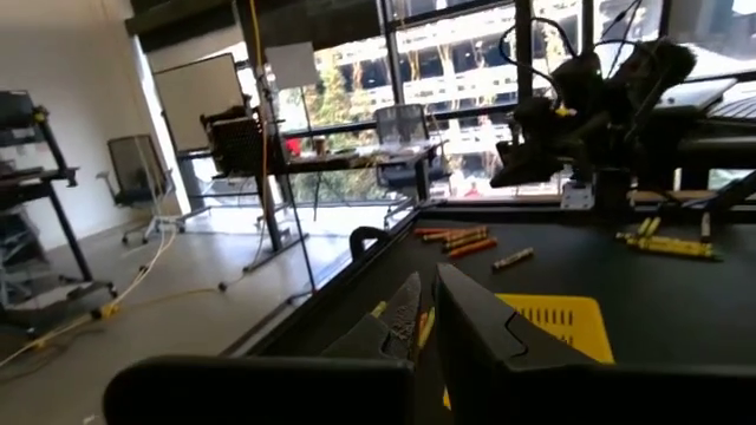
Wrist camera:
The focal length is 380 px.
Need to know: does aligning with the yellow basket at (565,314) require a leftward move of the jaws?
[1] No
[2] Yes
1
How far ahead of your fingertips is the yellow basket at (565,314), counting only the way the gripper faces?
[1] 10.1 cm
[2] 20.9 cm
2
